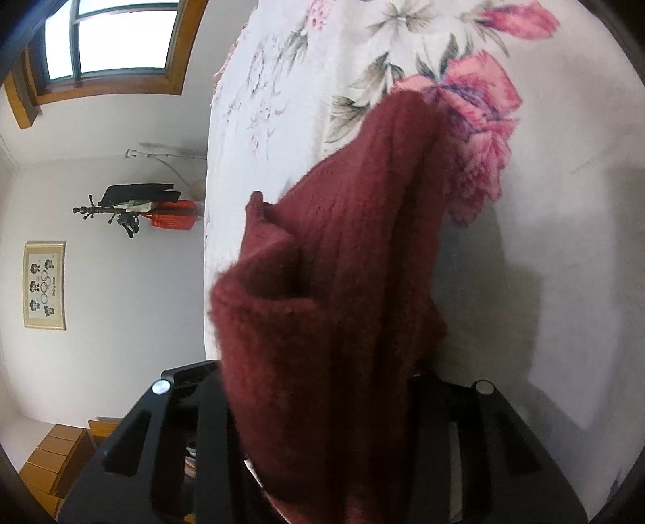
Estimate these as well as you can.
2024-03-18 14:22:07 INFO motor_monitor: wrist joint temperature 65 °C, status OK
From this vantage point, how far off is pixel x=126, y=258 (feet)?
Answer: 5.8 feet
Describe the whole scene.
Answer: A black gripper holds a bunched-up dark red knitted cloth item against white fabric printed with pink flowers. The view is turned sideways, and behind it is a white-walled room with a wood-framed window, a framed picture and a stand with things hanging on it. Some wooden furniture shows at the lower left.
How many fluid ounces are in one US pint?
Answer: 16 fluid ounces
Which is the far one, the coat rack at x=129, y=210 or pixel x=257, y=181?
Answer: the coat rack at x=129, y=210
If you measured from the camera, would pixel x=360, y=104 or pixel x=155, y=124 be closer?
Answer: pixel x=360, y=104
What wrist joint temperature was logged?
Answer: 65 °C
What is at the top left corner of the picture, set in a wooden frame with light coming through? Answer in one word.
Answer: Window
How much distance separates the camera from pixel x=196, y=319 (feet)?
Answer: 7.2 feet
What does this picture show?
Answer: It shows a black gripper holding a dark red fabric item over a floral cloth in a white-walled room.
